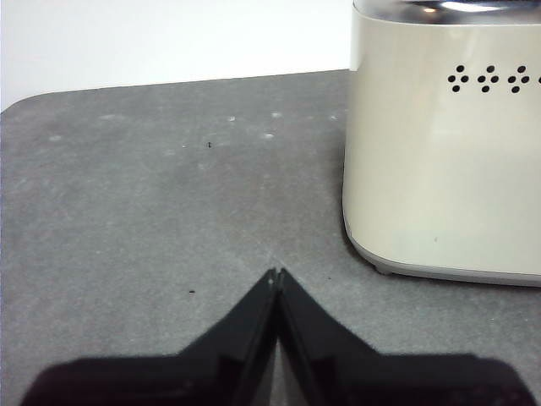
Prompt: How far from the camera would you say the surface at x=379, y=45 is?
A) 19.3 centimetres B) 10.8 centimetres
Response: A) 19.3 centimetres

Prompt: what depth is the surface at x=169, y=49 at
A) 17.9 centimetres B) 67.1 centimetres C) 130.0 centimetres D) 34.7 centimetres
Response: B) 67.1 centimetres

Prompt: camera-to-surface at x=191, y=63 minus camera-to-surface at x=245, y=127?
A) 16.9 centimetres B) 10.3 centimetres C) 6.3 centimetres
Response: A) 16.9 centimetres

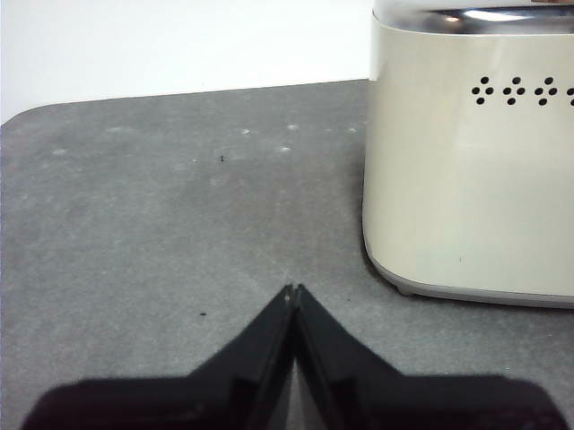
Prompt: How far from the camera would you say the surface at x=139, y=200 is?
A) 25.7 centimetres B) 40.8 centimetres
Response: B) 40.8 centimetres

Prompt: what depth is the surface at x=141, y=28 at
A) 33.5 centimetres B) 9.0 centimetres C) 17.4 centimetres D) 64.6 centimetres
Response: D) 64.6 centimetres

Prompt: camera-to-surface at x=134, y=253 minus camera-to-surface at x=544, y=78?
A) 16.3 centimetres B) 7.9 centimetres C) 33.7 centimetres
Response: A) 16.3 centimetres

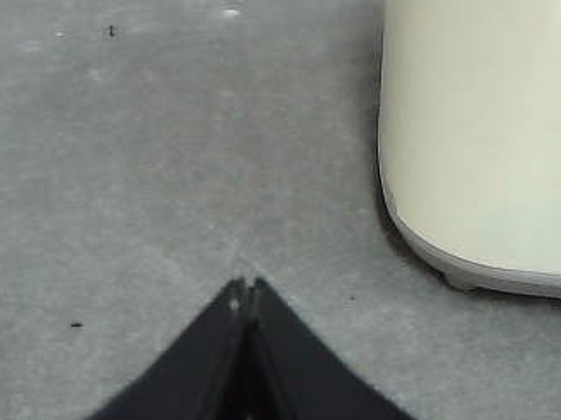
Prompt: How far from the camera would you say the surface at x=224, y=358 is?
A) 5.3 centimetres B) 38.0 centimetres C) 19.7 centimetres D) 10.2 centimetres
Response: D) 10.2 centimetres

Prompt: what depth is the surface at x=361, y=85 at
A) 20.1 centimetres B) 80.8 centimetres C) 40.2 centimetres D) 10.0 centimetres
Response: C) 40.2 centimetres

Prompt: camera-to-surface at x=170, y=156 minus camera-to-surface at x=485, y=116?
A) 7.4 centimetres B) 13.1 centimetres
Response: B) 13.1 centimetres

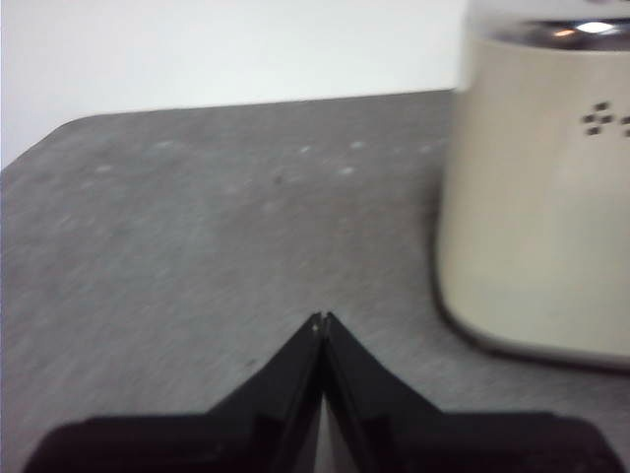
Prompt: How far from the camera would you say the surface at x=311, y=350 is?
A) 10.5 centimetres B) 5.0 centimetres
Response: A) 10.5 centimetres

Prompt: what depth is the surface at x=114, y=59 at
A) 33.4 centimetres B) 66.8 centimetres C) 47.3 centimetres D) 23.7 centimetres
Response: B) 66.8 centimetres

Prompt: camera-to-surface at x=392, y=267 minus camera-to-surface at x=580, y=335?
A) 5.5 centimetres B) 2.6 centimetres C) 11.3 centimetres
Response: C) 11.3 centimetres

